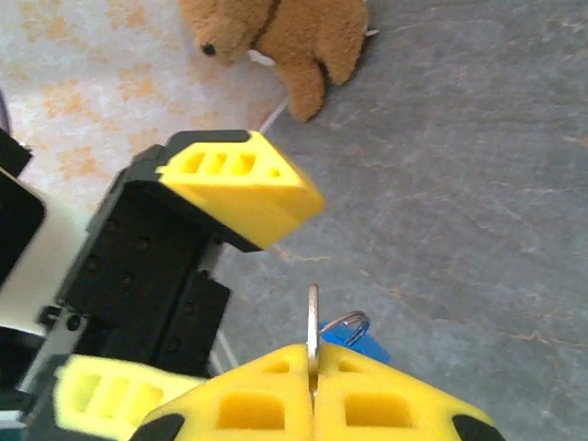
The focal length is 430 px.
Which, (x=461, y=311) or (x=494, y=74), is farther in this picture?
(x=494, y=74)

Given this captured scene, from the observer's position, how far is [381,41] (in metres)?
0.54

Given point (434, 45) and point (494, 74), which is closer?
point (494, 74)

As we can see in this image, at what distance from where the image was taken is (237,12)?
0.48m

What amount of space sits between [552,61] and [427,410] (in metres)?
0.42

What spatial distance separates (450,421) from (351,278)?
385 mm

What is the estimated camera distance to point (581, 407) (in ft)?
0.94

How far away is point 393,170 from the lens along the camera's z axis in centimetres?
45.8

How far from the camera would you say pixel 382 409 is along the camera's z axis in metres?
0.07

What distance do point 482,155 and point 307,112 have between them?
0.25 metres

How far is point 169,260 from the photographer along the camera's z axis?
7.48 inches

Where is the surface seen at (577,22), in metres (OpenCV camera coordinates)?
(0.264, -0.184, 0.380)

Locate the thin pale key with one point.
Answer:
(313, 324)

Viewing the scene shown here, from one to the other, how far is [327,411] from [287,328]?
41.9 centimetres

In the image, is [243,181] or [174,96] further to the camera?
[174,96]

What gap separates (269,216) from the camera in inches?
6.69

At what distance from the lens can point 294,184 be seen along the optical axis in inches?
5.68

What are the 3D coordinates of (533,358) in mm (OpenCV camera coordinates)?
(177, 102, 314)
